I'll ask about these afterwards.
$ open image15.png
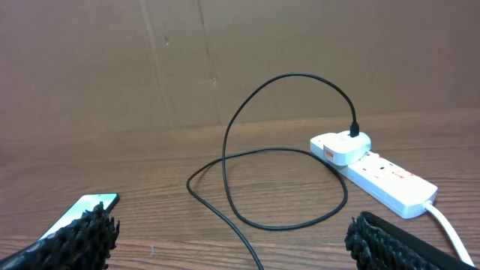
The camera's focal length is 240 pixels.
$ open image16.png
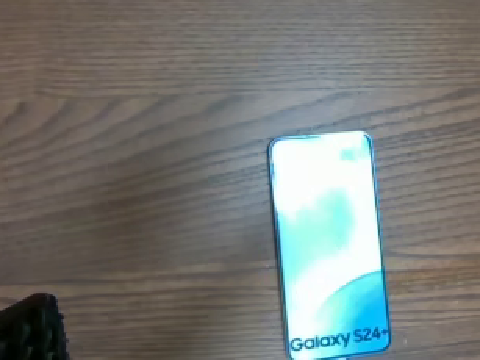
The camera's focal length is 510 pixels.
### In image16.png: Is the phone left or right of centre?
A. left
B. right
B.

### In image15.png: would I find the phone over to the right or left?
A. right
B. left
B.

